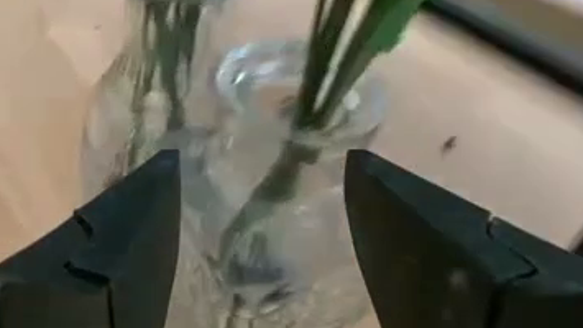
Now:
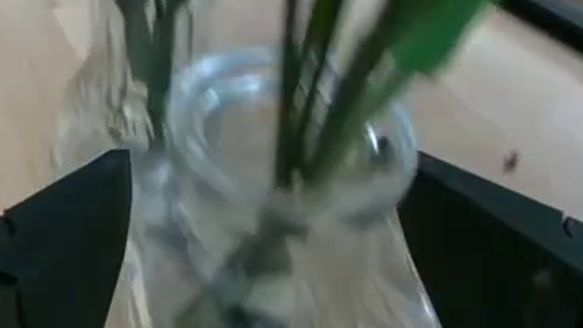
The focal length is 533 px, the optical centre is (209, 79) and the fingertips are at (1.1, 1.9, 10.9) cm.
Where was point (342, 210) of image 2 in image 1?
[338, 144]
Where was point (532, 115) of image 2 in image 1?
[464, 105]
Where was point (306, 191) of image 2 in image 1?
[316, 130]
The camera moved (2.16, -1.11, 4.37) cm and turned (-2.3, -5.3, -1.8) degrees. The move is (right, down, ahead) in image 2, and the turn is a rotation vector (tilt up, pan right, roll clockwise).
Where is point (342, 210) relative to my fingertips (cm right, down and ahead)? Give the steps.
Match in image 1: (338, 144)
Lens distortion: small
With the camera's turn undone = (338, 144) rotated by (2.3, 5.3, 1.8) degrees = (389, 129)
Disparity in y = 129 − 210 = -81 px
Pixels from centre = 129 − 79 = 50 px
Depth = (focal length × move down − pixels from centre × move ahead) ÷ disparity = (533 × (-1.11) − 50 × 4.37) ÷ (-81) = (-591.63 − 218.5) ÷ (-81) = -810.13 ÷ (-81) = 10.0 cm
Right of the camera = (x − centre x) × depth ÷ focal length = (342 − 209) × 10.0 ÷ 533 = 2.5 cm
Down from the camera = (y − centre y) × depth ÷ focal length = (210 − 79) × 10.0 ÷ 533 = 2.5 cm
Offset = (right, down, depth) − fingertips = (2.5, 2.5, 10.0) − (1.1, 1.9, 10.9) = (1.4, 0.6, -0.9) cm
Between the fingers? yes
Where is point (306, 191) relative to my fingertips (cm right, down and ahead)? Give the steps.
Match in image 1: (316, 130)
Lens distortion: small
With the camera's turn undone = (316, 130) rotated by (2.3, 5.3, 1.8) degrees = (367, 114)
Disparity in y = 114 − 191 = -77 px
Pixels from centre = 114 − 79 = 35 px
Depth = (focal length × move down − pixels from centre × move ahead) ÷ disparity = (533 × (-1.11) − 35 × 4.37) ÷ (-77) = (-591.63 − 152.95) ÷ (-77) = -744.58 ÷ (-77) = 9.7 cm
Right of the camera = (x − centre x) × depth ÷ focal length = (306 − 209) × 9.7 ÷ 533 = 1.8 cm
Down from the camera = (y − centre y) × depth ÷ focal length = (191 − 79) × 9.7 ÷ 533 = 2.0 cm
Offset = (right, down, depth) − fingertips = (1.8, 2.0, 9.7) − (1.1, 1.9, 10.9) = (0.7, 0.1, -1.2) cm
Between the fingers? yes
